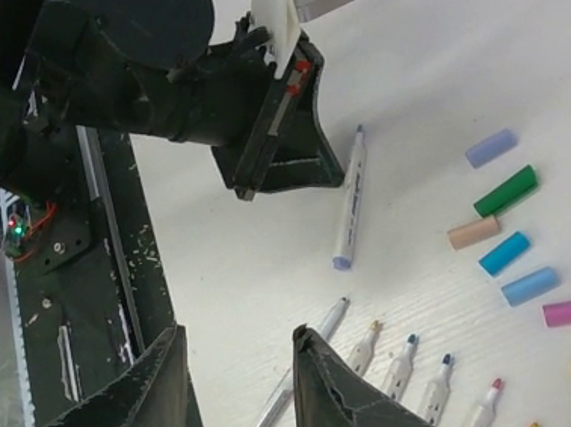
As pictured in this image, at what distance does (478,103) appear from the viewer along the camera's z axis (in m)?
0.425

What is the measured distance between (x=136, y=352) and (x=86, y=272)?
9.5 centimetres

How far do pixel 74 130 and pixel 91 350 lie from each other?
0.230 metres

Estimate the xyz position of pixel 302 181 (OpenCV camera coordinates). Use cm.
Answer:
(1.2, -2.2, 42.2)

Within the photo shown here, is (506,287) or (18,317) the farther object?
(18,317)

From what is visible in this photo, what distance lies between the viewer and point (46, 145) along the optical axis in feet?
1.803

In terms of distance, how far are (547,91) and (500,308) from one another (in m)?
0.149

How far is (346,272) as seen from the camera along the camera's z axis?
0.420m

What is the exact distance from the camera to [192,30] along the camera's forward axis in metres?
0.262

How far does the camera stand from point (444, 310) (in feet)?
1.251

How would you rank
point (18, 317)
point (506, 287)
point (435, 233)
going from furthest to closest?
point (18, 317) > point (435, 233) > point (506, 287)

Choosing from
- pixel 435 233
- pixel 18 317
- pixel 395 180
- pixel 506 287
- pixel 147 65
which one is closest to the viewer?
pixel 147 65

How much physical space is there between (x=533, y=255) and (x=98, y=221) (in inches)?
14.49

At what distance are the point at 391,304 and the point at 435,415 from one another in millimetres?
78

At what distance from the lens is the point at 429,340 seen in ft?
1.241

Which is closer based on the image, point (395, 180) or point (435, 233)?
point (435, 233)

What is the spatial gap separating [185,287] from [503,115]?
269 millimetres

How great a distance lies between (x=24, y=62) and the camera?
28.4 centimetres

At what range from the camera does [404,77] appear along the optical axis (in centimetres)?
45.9

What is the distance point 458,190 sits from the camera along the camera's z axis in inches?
16.04

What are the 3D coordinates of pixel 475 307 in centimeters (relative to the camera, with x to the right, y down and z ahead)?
(11.9, 5.9, 37.5)

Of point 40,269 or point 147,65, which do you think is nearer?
point 147,65

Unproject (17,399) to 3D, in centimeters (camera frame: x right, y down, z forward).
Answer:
(-24.3, 16.8, 50.7)
